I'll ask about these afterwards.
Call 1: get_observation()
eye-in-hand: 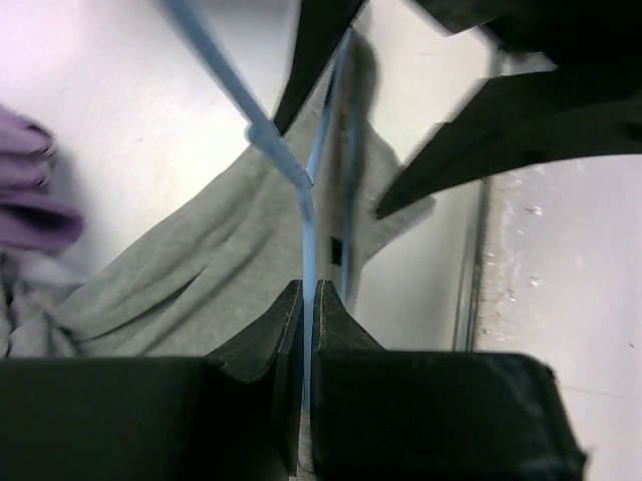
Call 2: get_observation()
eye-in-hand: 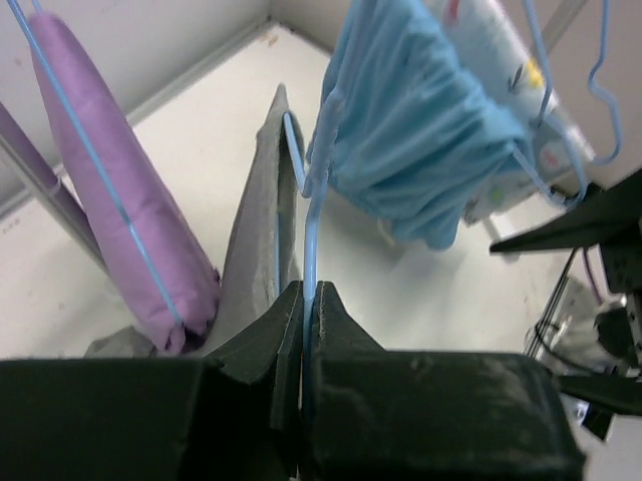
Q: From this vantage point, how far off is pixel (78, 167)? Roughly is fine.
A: 276 mm
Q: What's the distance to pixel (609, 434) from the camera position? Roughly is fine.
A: 520 mm
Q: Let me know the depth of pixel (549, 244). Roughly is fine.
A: 278 mm
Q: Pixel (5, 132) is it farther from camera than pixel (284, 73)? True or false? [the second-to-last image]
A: false
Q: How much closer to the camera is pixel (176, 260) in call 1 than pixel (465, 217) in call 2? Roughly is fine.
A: 219 mm
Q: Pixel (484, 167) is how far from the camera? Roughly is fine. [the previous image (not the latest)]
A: 135 mm
